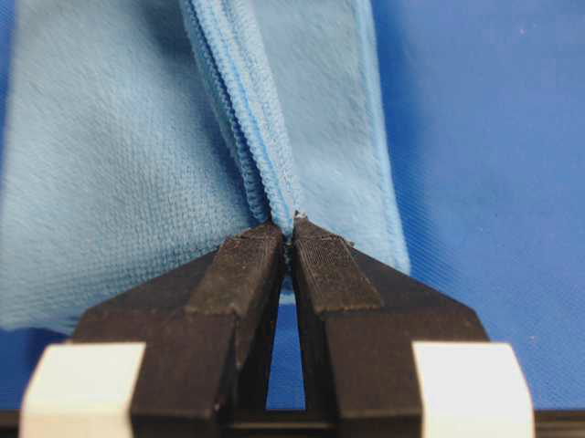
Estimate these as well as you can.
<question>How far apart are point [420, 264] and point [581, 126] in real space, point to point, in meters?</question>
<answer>0.073m</answer>
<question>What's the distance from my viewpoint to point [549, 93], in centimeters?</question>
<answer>19.8cm</answer>
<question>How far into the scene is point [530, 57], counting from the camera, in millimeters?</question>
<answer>201mm</answer>
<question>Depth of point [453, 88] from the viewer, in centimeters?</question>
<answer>19.8cm</answer>
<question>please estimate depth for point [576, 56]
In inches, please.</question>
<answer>7.9in</answer>
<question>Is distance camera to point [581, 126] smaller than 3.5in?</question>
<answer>no</answer>
